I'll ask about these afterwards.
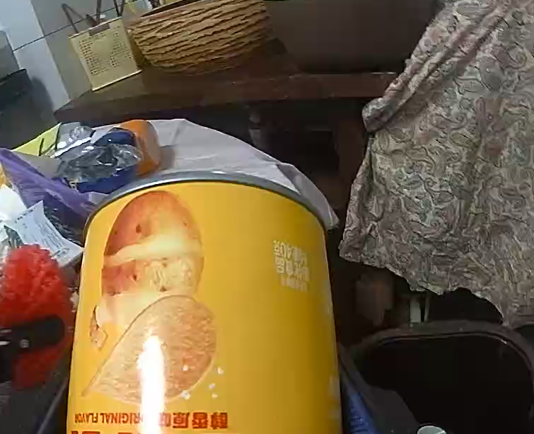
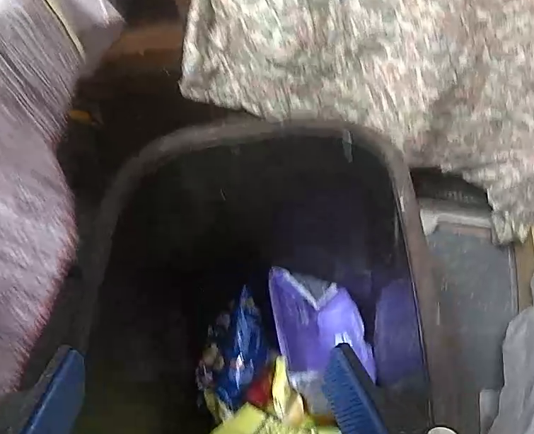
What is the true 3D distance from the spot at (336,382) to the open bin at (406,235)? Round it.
16 cm.

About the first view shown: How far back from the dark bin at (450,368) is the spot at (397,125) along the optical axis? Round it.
21 cm.

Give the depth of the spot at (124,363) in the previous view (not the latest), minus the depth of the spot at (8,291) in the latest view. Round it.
-9 cm.

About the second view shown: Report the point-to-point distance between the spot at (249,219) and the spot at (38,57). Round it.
23 cm.

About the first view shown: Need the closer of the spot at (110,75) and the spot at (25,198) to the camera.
The spot at (25,198).

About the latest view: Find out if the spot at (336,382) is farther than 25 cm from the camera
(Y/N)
N.

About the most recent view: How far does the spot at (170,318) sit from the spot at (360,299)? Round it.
19 cm.

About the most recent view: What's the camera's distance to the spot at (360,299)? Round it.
42 cm.

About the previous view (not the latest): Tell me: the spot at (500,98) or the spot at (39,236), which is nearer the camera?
The spot at (39,236).

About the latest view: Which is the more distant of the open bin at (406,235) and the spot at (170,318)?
The spot at (170,318).

